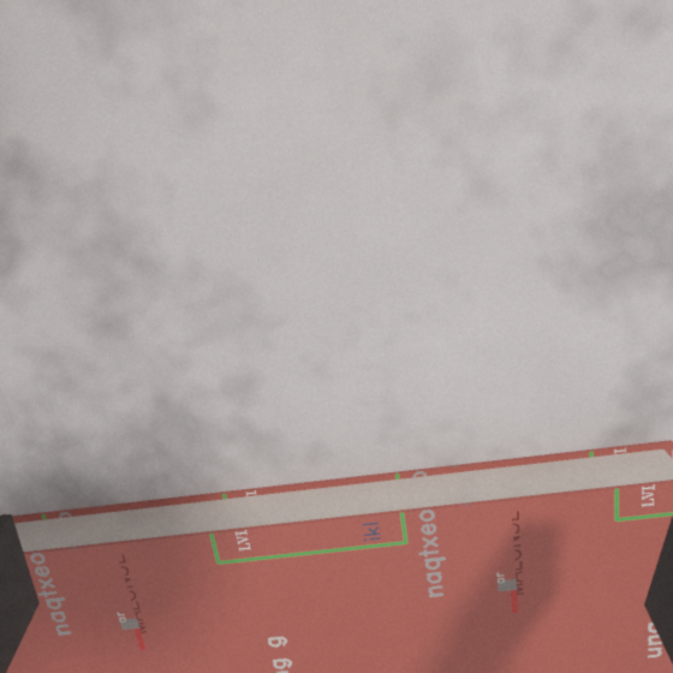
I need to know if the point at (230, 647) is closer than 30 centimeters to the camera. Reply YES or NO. YES
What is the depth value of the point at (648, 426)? 14.8 centimeters
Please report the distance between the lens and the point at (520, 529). 13.9 centimeters
